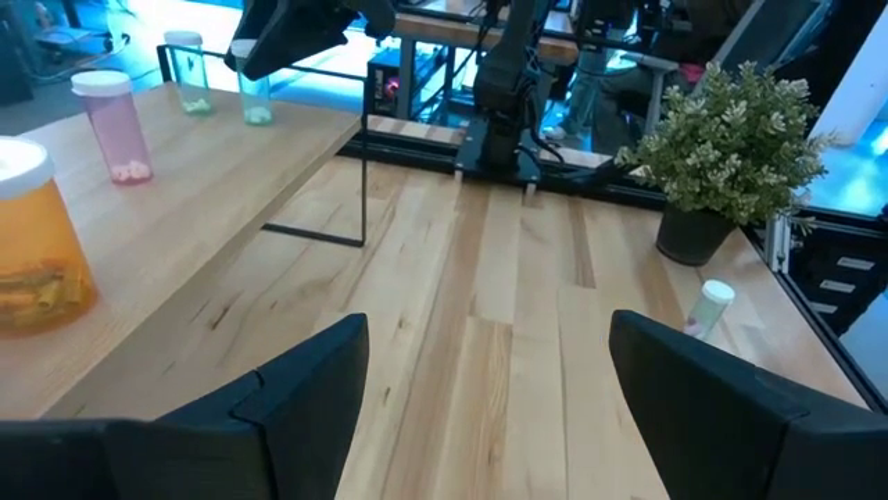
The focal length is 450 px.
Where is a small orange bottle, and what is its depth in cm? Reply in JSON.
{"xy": [47, 289], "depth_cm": 17.4}
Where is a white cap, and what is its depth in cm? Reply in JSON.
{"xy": [25, 161], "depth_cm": 15.8}
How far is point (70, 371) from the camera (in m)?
0.165
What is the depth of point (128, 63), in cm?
325.0
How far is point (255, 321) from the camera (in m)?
0.394
